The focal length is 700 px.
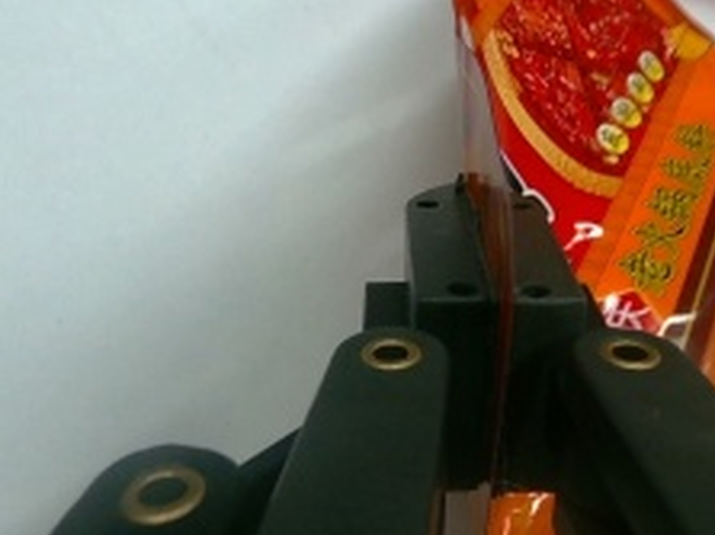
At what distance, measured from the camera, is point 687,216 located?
149 mm

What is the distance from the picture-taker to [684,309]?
5.19 inches

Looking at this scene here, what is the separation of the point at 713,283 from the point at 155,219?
114 millimetres

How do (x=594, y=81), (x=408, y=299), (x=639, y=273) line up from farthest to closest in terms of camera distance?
(x=594, y=81) > (x=639, y=273) > (x=408, y=299)

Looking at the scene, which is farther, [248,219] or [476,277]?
[248,219]

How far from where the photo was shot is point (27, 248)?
0.14 meters

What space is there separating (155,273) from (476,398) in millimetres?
73

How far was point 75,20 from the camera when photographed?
170 mm

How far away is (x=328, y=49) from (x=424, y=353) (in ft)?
0.40

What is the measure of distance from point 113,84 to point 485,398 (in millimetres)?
116

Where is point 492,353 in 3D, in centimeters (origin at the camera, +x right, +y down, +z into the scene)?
(1.7, 1.1, 8.8)

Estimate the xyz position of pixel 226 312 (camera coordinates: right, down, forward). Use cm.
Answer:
(-2.4, 0.8, 13.4)

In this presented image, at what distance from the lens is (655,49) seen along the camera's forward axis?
183mm

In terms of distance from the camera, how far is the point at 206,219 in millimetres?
145

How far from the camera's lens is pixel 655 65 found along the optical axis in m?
0.18

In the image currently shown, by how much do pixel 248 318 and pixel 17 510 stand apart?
0.157 feet

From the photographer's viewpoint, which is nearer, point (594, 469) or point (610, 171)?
point (594, 469)

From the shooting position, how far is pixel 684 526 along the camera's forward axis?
0.05 metres

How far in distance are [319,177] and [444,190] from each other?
3.7cm

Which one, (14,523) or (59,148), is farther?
(59,148)

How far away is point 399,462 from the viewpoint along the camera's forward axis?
0.06 meters

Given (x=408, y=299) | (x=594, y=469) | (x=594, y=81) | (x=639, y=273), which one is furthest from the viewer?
(x=594, y=81)

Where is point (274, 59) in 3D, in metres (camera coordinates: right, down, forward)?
(-0.020, -0.051, 0.174)
